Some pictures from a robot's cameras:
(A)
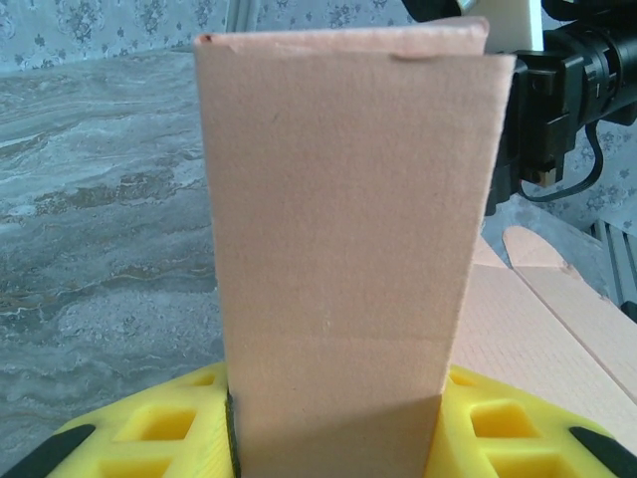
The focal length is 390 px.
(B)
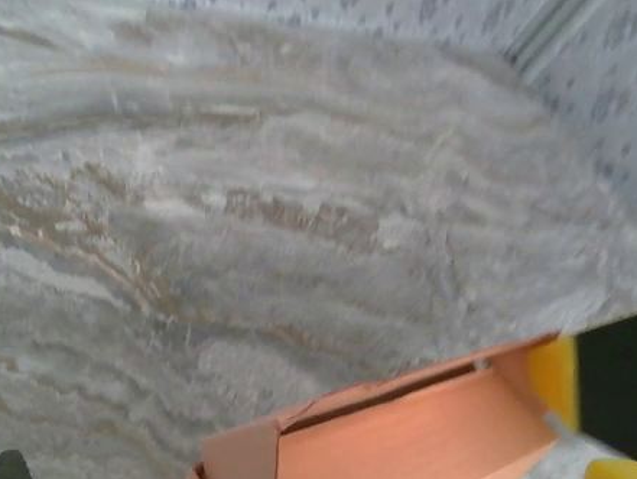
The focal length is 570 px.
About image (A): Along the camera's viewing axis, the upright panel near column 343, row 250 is 6 centimetres out.
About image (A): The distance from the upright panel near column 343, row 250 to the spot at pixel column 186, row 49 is 68 centimetres.
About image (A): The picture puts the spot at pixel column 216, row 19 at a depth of 71 centimetres.
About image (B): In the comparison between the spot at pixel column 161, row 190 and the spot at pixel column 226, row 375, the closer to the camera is the spot at pixel column 226, row 375.
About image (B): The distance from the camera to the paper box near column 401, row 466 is 17 centimetres.
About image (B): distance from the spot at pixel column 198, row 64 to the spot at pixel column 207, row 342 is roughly 24 centimetres
